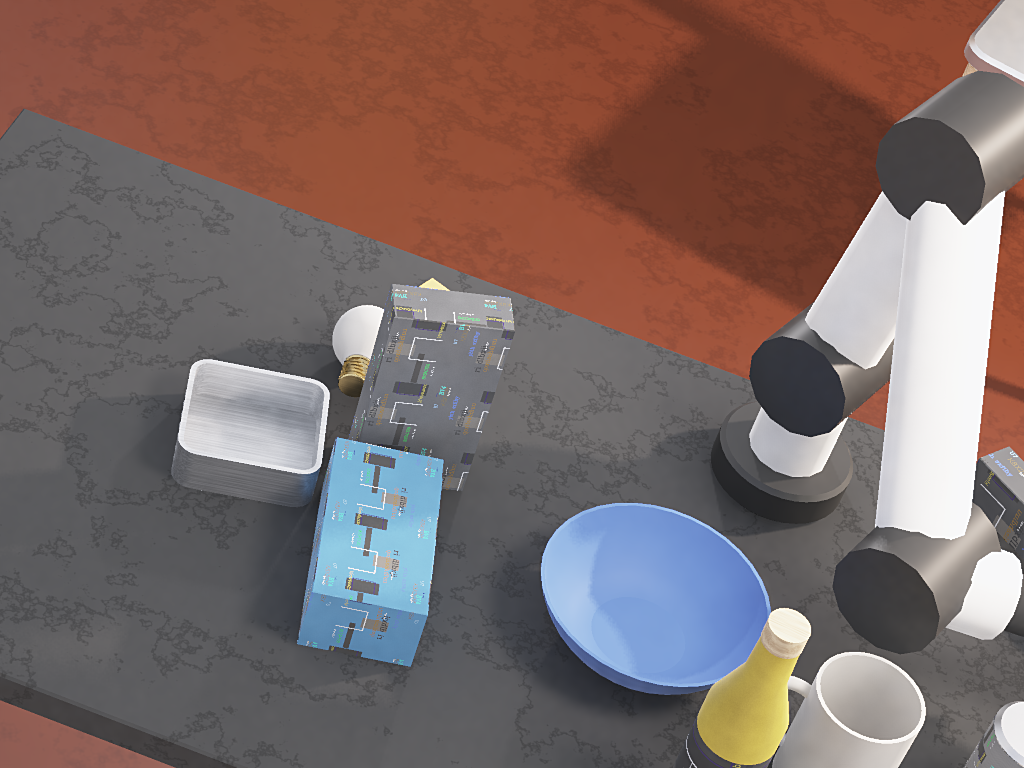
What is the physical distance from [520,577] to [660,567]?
0.375 ft

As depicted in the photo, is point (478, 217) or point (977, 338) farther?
point (478, 217)

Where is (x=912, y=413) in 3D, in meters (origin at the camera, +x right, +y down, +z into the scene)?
(0.298, 0.022, 1.757)

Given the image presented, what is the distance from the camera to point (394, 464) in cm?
184.5

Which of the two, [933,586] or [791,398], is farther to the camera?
[791,398]

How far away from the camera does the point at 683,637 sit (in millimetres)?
1868

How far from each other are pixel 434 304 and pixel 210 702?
345 millimetres

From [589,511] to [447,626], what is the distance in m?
0.148

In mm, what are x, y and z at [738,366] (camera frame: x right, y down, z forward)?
(319, -25, 3325)

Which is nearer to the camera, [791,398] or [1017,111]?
[1017,111]

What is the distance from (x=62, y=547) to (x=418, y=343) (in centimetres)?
31.0

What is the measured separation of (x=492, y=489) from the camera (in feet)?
6.365

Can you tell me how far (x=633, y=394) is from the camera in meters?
2.065

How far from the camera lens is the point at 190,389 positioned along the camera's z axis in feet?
6.180

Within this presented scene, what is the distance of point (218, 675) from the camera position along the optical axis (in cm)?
173.6

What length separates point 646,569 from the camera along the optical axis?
1897 mm

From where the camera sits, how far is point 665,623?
6.149 feet

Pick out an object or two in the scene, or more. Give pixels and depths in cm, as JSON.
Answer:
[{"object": "box", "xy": [372, 553], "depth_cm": 177.3}, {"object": "mug", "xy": [860, 707], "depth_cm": 179.8}]
